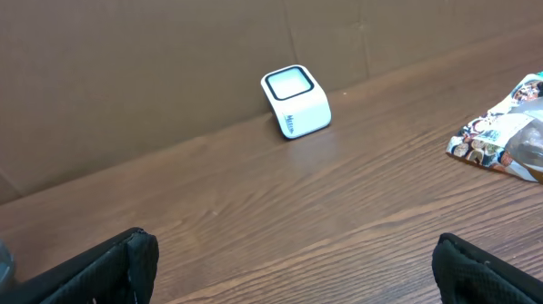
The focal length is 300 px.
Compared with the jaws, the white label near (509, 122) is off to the right.
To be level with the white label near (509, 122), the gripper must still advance 23.3 centimetres.
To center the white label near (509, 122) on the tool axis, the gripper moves 24.4 centimetres to the right and 5.3 centimetres down.
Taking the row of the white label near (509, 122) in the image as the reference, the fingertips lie below it.
